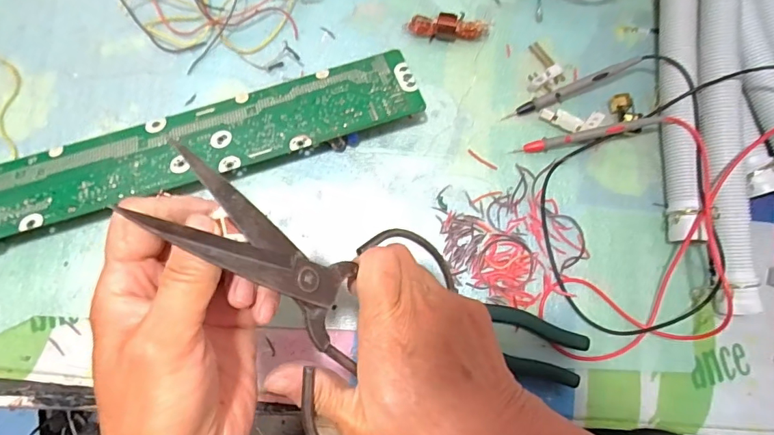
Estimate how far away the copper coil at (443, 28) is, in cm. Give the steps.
Endpoints: (407, 24), (489, 29)
Actual span: about 8.4 cm
Span in the image = sqrt((489 - 407)^2 + (29 - 24)^2) = 82 px
Focal length: about 470 px
Depth = focal length * actual span / span in the image = 470 * 8.4 / 82 = 48.1 cm
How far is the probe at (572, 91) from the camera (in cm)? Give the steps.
Endpoints: (502, 119), (643, 59)
Actual span: about 15.2 cm
Span in the image = sqrt((643 - 502)^2 + (119 - 59)^2) = 153 px
Depth = focal length * actual span / span in the image = 470 * 15.2 / 153 = 46.7 cm
